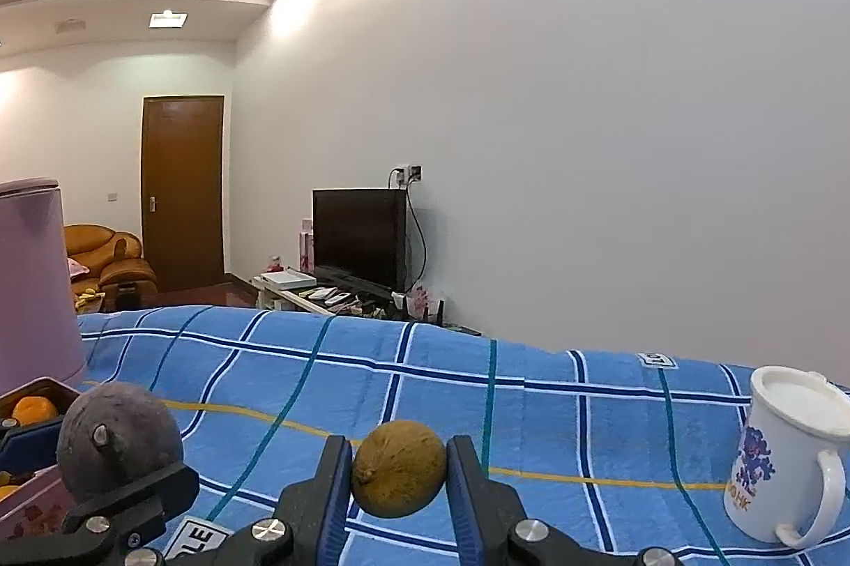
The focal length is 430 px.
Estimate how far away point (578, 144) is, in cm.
117.7
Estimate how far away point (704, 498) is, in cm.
23.5
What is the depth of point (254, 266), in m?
3.628
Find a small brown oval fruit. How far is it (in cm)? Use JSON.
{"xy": [399, 470], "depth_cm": 10.8}
